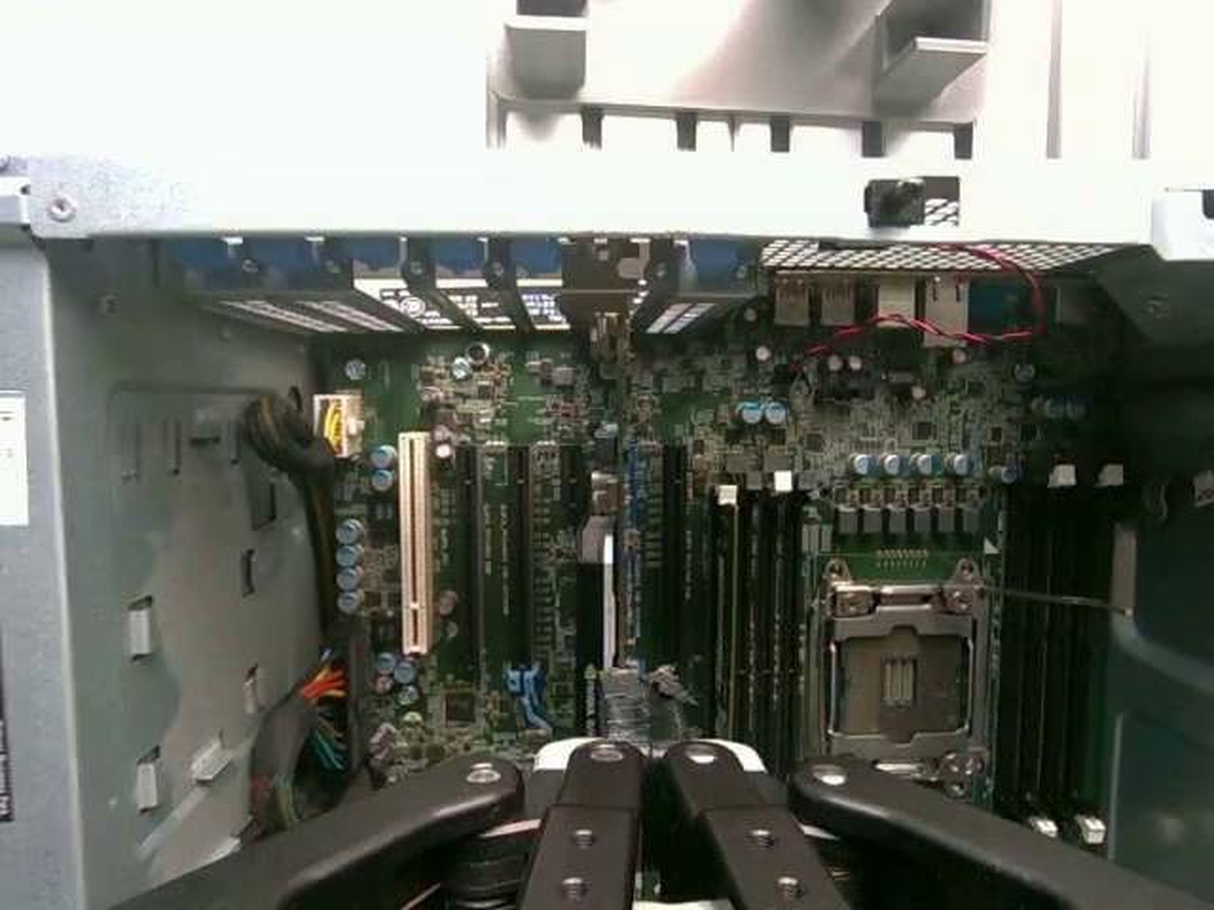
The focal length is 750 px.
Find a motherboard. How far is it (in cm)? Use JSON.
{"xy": [731, 520], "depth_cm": 27.7}
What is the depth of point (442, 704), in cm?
30.4
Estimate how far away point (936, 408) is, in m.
0.304
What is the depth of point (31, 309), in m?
0.148
